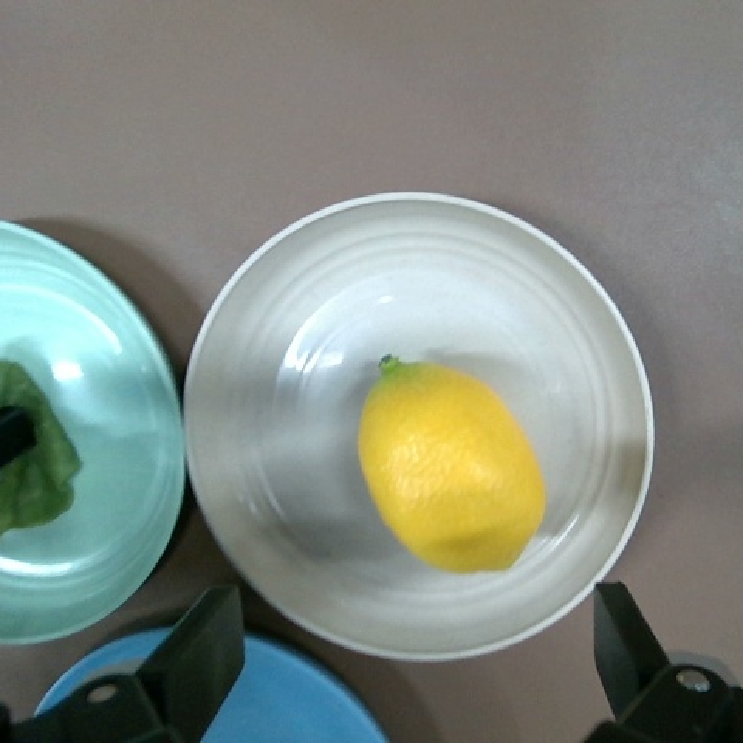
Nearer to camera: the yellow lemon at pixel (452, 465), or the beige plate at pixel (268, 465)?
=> the yellow lemon
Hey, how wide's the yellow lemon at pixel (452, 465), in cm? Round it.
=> 7 cm
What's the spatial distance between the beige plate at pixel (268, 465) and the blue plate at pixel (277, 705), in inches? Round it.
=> 5 in
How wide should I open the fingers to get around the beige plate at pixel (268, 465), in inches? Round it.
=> 8 in
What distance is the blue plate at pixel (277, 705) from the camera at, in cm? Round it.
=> 29 cm
